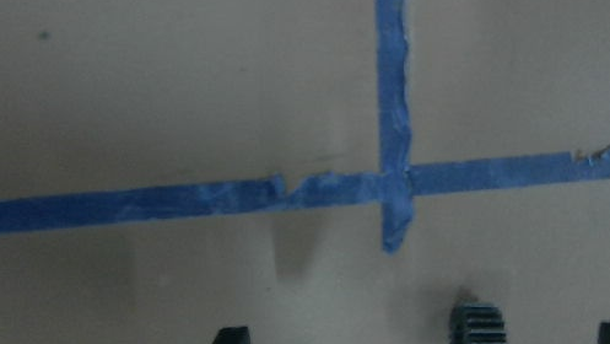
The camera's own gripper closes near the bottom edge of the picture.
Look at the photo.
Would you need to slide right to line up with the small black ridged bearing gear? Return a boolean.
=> True
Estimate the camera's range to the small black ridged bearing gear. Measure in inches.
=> 6.6
